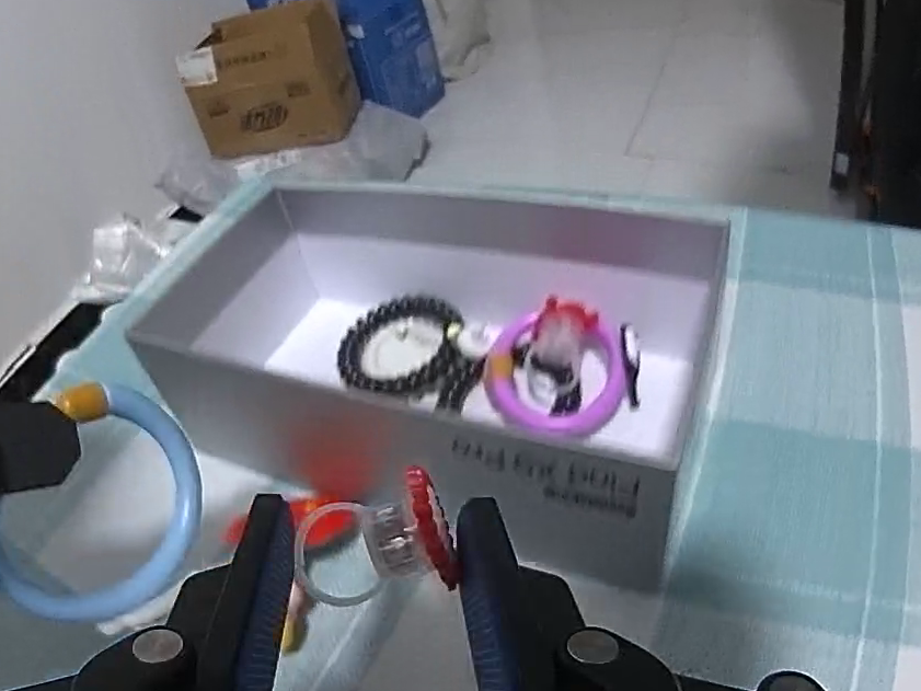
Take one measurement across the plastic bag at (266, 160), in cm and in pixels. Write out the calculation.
True span ≈ 49.8 cm
Opposite edges: (160, 178), (426, 134)
Span in the image = √((426 - 160)² + (178 - 134)²) = 270 px
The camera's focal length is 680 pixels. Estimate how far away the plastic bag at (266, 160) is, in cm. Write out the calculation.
Distance = focal length · true span / span in the image = 680 · 49.8 / 270 = 125.4 cm
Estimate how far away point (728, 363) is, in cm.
22.4
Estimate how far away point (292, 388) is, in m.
0.18
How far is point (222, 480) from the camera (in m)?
0.25
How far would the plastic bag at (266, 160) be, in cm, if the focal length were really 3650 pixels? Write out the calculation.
Distance = focal length · true span / span in the image = 3650 · 49.8 / 270 = 673.2 cm
